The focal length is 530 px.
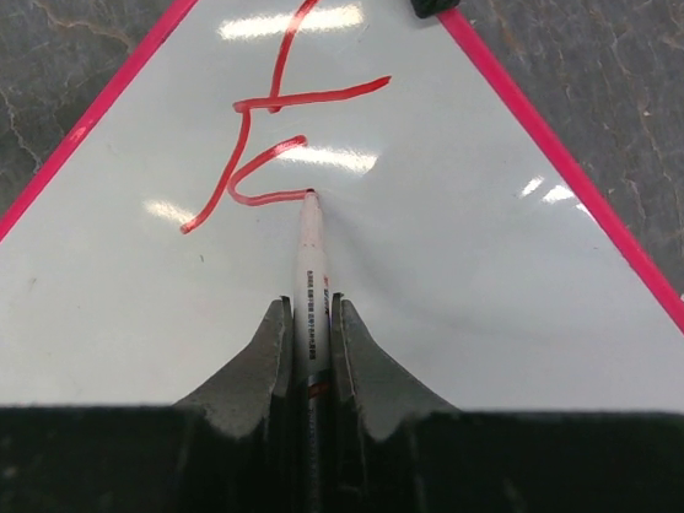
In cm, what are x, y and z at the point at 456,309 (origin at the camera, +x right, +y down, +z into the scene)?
(3.9, 1.9, 18.6)

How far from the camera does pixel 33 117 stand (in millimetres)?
312

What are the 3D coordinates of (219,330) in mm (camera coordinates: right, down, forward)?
(-49, 30, 211)

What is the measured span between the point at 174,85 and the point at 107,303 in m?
0.096

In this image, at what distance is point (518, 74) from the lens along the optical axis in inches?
16.48

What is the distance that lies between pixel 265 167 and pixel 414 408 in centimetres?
12.6

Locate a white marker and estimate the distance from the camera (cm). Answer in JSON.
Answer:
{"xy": [311, 255], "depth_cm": 15.6}

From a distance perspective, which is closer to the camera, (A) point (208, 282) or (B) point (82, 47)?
(A) point (208, 282)

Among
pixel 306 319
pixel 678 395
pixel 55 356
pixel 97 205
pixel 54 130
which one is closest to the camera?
pixel 306 319

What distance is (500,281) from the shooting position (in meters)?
0.180

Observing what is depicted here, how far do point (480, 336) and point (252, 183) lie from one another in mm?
97

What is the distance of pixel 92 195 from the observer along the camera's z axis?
8.04 inches

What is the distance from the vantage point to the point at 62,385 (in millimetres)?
236

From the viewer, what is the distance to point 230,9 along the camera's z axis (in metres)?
0.167

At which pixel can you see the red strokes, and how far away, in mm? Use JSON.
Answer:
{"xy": [272, 152], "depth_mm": 180}

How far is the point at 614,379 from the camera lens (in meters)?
0.185

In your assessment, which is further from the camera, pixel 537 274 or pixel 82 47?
pixel 82 47

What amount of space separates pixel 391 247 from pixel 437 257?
0.016 metres

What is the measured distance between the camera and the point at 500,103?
0.161 m
